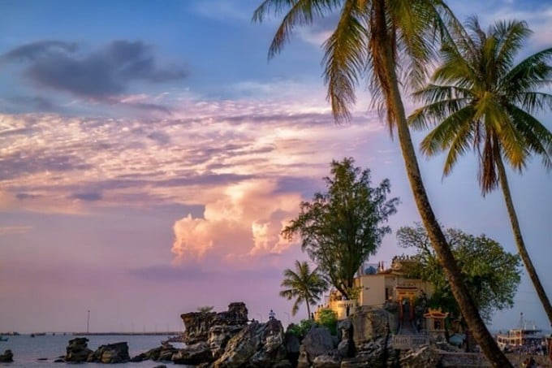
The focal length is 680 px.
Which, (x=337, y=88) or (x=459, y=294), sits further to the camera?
(x=337, y=88)

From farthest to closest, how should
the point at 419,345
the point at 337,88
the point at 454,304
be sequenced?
the point at 454,304 → the point at 419,345 → the point at 337,88

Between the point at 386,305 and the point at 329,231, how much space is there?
908cm

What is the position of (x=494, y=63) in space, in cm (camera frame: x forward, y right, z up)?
(2520, 811, 445)

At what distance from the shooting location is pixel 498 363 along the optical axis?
1395cm

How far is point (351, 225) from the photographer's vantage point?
51.3 m

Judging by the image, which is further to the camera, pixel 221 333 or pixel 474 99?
pixel 221 333

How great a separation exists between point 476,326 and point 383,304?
31.9 metres

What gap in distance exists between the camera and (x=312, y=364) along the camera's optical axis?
43.1 metres

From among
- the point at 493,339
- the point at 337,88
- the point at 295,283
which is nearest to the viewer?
the point at 493,339

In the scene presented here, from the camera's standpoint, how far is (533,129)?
24328 millimetres

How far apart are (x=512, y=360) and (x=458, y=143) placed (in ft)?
53.9

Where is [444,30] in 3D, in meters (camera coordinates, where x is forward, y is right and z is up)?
(16.97, 4.20, 3.83)

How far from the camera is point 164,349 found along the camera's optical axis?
77938mm

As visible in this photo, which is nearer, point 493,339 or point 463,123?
point 493,339

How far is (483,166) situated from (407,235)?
25526 mm

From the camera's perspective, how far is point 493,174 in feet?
81.8

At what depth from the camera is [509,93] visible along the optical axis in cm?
2511

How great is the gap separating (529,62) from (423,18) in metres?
9.95

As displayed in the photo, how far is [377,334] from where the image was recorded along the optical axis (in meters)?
42.1

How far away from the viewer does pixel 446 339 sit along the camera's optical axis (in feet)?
144

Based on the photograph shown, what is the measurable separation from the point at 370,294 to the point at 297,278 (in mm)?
12117

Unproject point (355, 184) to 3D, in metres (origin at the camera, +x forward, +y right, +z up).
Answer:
(52.00, 6.05, -0.06)
